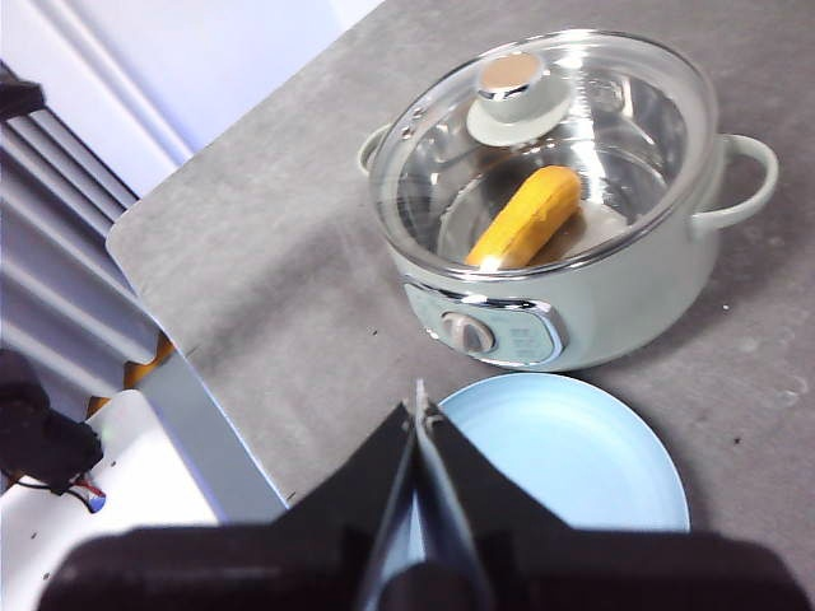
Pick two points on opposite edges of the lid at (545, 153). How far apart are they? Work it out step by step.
Actual size ≈ 23.7 cm
Edge pixels: (373, 192), (716, 116)
Size in the image = √((716 - 373)² + (192 - 116)²) = 351 px
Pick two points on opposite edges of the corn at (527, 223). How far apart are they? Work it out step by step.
Actual size ≈ 4.2 cm
Edge pixels: (506, 204), (546, 241)
Size in the image = √((546 - 506)² + (241 - 204)²) = 54 px
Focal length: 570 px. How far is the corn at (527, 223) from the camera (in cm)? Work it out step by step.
Distance = focal length × actual size / size in the image = 570 × 4.2 / 54 = 44.3 cm
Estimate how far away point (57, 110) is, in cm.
134.6
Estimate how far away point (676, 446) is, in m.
0.388
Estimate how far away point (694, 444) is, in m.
0.384
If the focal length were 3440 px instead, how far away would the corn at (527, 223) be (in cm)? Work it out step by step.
Distance = focal length × actual size / size in the image = 3440 × 4.2 / 54 = 267.6 cm
